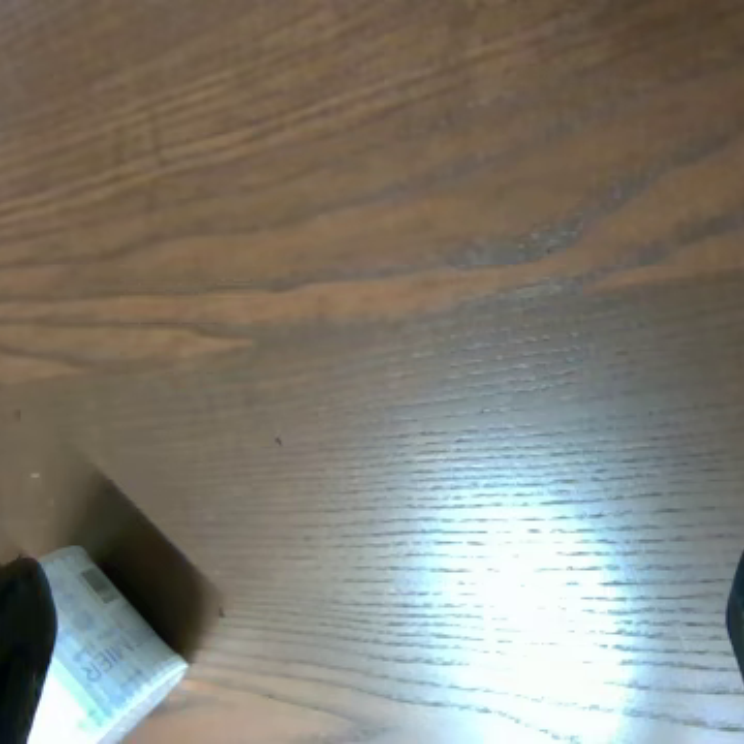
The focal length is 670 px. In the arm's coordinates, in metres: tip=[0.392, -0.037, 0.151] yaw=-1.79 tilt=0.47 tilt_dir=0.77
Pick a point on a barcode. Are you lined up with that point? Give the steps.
Barcode: at (91, 575)
Spot straight below the gripper: (556, 395)
Gap right in the picture ~ -0.214 m
Gap up in the picture ~ -0.107 m
Picture right, in the arm's axes = (cos(yaw), sin(yaw)) = (cos(-1.79), sin(-1.79)) = (-0.217, -0.976)
Picture up, in the arm's axes = (-sin(yaw), cos(yaw)) = (0.976, -0.217)
Move = gap right * picture right + gap up * picture up = -0.214 * (-0.217, -0.976) + (-0.107) * (0.976, -0.217) = (-0.058, 0.232) m
New position = tip + move = (0.392, -0.037) + (-0.058, 0.232) = (0.334, 0.195) m
Distance to move = sqrt((-0.058)**2 + 0.232**2) = 0.239 m
Lined up (within 0.02 m)? 0.239 >= 0.02, so no
